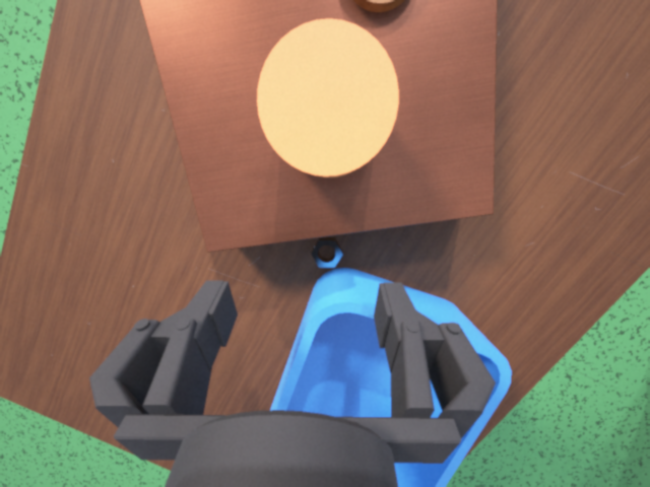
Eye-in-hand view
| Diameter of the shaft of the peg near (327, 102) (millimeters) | 50 mm |
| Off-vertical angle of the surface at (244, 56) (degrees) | 90° |
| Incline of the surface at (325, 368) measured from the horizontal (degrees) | 0° |
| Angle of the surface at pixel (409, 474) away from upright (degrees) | 0° |
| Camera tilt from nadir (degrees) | 14° |
